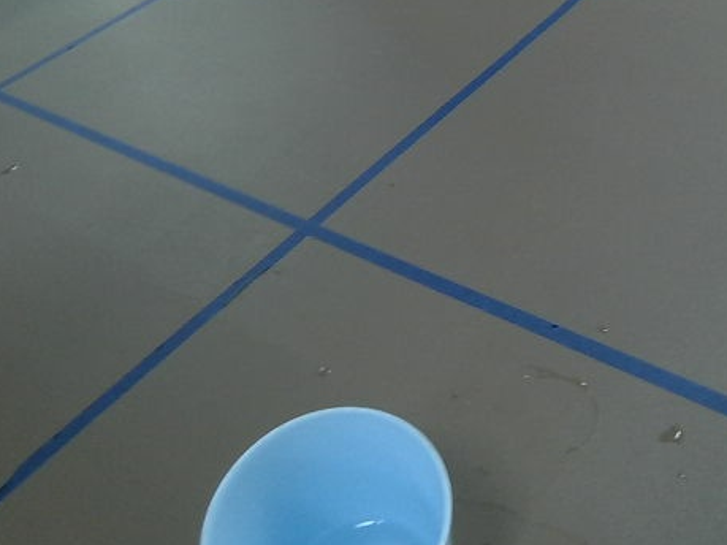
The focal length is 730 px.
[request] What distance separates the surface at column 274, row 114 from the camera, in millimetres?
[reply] 556 millimetres
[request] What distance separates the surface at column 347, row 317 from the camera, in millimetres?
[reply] 390 millimetres
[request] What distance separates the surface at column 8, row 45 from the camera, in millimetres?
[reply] 749 millimetres
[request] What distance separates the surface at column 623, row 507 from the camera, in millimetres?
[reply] 282 millimetres
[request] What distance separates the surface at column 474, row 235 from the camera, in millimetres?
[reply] 417 millimetres
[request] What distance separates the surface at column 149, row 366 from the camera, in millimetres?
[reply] 394 millimetres
